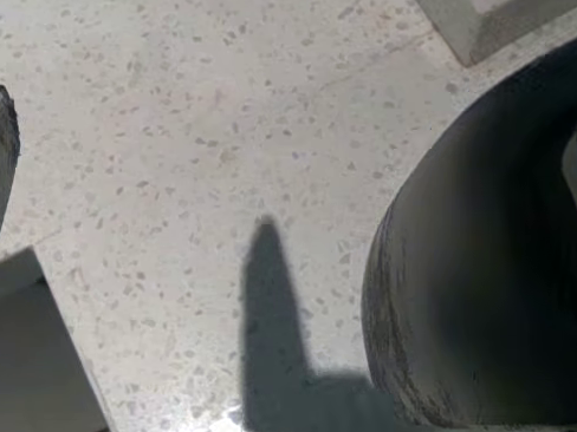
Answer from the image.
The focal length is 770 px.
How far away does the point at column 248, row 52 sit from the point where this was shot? 301 mm, roughly.
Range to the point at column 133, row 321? I'd estimate 279 mm.
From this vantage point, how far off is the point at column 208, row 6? Roughly 308 mm.
